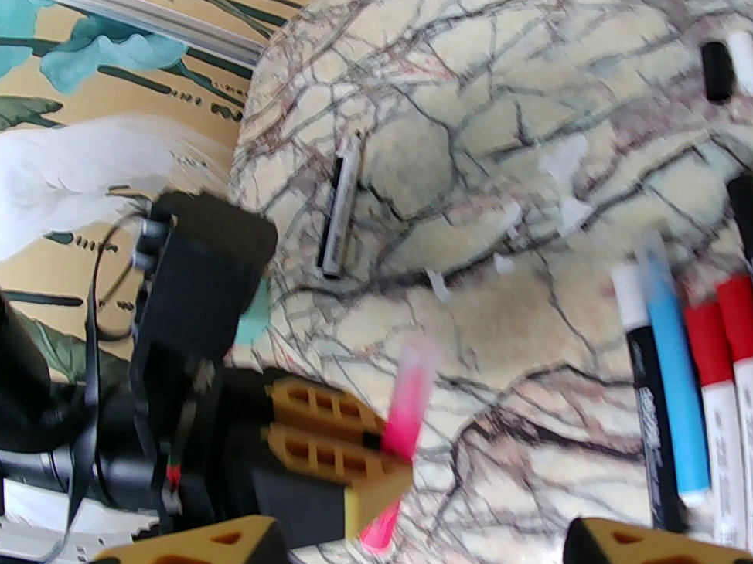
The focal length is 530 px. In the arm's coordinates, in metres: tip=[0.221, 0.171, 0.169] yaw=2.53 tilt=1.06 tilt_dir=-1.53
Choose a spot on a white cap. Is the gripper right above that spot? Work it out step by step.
White cap: at (628, 276)
Where the gripper would land: (701, 431)
Offset right in the picture ≈ -0.035 m
Offset up in the picture ≈ 0.077 m
Picture right, in the arm's axes = (cos(yaw), sin(yaw)) = (cos(2.53), sin(2.53)) = (-0.819, 0.574)
Picture up, in the arm's axes = (-sin(yaw), cos(yaw)) = (-0.574, -0.819)
Move = offset right × picture right + offset up × picture up = -0.035 × (-0.819, 0.574) + 0.077 × (-0.574, -0.819) = (-0.016, -0.083) m
Goal = tip + move = (0.221, 0.171) + (-0.016, -0.083) = (0.205, 0.088) m
Length of the move = √((-0.016)² + (-0.083)²) = 0.085 m
Lined up (within 0.02 m)? 0.085 ≥ 0.02, so no
